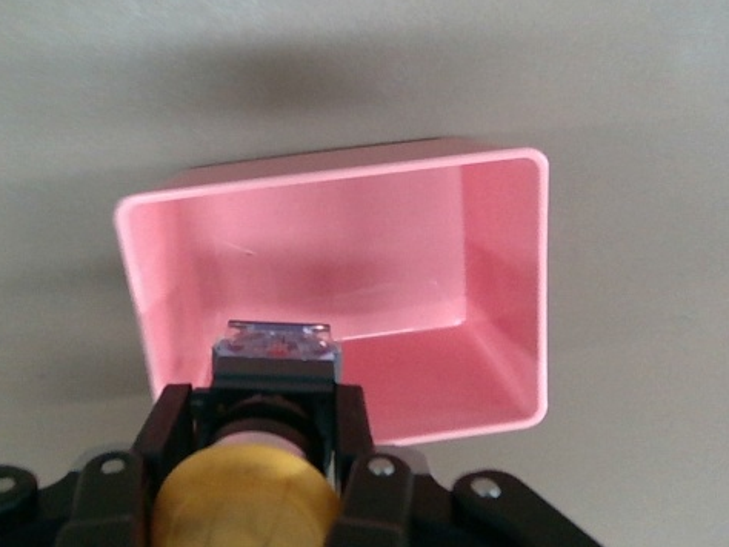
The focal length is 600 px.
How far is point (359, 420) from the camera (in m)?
0.14
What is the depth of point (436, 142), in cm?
25.6
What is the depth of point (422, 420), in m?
0.24
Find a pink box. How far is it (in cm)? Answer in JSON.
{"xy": [409, 245], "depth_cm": 27.9}
